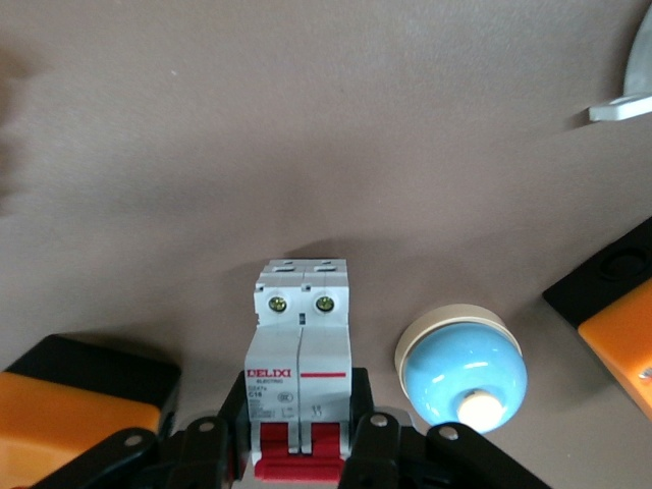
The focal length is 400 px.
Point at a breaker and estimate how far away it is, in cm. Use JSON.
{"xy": [297, 364], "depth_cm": 13.5}
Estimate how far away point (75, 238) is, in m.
0.19
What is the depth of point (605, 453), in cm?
23.7
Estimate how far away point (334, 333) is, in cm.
14.8
